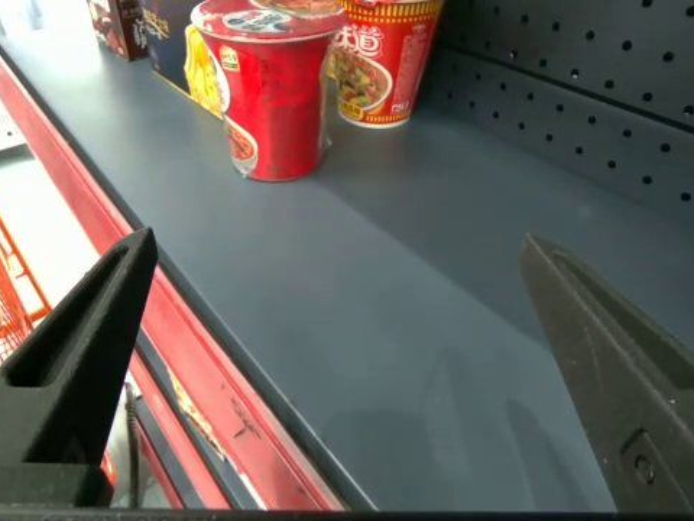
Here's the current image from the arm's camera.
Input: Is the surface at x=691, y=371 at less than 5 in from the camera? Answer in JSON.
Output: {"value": true}
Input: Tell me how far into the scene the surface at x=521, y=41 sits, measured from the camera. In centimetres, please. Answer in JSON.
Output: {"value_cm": 36.9}
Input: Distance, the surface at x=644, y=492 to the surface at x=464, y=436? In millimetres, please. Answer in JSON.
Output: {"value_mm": 137}
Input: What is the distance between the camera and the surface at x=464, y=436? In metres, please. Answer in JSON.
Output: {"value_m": 0.214}
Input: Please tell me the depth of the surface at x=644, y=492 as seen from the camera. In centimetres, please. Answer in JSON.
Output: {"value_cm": 8.2}
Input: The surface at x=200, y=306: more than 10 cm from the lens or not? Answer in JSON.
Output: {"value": true}
